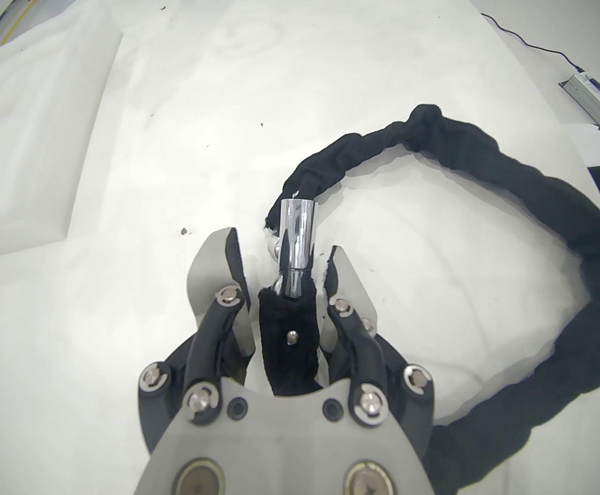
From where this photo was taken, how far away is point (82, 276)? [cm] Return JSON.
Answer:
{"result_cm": 16.0}
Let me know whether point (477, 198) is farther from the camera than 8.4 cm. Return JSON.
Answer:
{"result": true}
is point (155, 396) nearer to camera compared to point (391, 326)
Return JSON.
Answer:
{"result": true}
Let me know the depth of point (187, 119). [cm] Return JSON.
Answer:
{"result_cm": 19.5}
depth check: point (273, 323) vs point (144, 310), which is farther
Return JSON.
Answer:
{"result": "point (144, 310)"}
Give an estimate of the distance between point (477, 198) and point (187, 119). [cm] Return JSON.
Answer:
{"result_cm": 23.4}
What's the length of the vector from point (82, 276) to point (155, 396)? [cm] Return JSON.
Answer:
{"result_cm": 15.0}
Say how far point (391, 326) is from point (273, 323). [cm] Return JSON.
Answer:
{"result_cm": 6.6}
